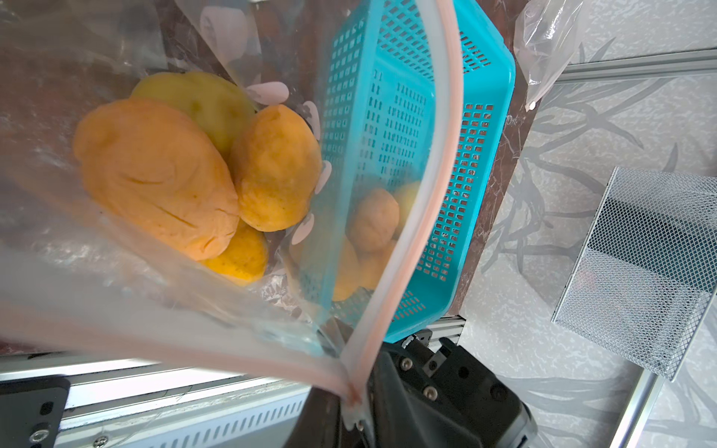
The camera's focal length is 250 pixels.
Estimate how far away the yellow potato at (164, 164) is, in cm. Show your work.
Real size ~ 6.1 cm
Opposite edges: (131, 221), (191, 120)
Size in the image = sqrt((191 - 131)**2 + (221 - 120)**2) = 117 px
Depth = focal length * real size / size in the image = 250 * 6.1 / 117 = 13.0 cm
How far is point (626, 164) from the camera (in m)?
0.606
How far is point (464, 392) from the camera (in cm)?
13.4
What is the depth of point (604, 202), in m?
0.534
